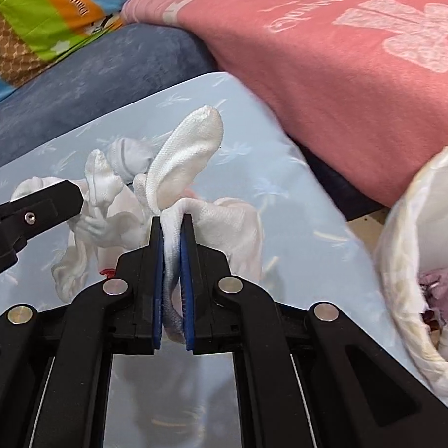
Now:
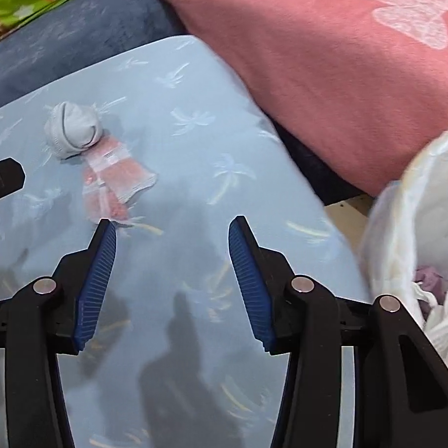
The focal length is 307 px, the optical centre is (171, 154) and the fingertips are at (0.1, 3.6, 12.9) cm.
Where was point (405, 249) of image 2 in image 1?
[410, 249]
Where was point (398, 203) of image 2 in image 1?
[403, 211]
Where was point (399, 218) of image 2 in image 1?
[404, 224]
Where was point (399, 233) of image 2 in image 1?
[404, 236]
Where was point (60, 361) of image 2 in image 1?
[114, 362]
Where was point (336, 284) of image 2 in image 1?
[355, 279]
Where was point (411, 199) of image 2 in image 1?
[414, 207]
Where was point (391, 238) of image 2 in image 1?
[397, 240]
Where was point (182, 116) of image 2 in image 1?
[223, 147]
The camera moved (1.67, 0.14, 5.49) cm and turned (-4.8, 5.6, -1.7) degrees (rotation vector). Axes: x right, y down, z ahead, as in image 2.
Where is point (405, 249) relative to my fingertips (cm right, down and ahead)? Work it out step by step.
Same point in image 1: (410, 249)
Lens distortion: too large to triangulate
Depth by eye ≈ 14.6 cm
Right of the camera ≈ 14.9 cm
Down from the camera ≈ 6.1 cm
Offset = (right, down, depth) - fingertips = (14.9, 6.1, 14.6) - (0.1, 3.6, 12.9) = (14.8, 2.5, 1.7) cm
Would closing now pinch that exact spot? no
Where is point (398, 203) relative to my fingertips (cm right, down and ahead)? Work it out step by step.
Same point in image 1: (403, 211)
Lens distortion: too large to triangulate
Depth by eye ≈ 16.7 cm
Right of the camera ≈ 15.7 cm
Down from the camera ≈ 3.4 cm
Offset = (right, down, depth) - fingertips = (15.7, 3.4, 16.7) - (0.1, 3.6, 12.9) = (15.6, -0.2, 3.8) cm
Would closing now pinch that exact spot? no
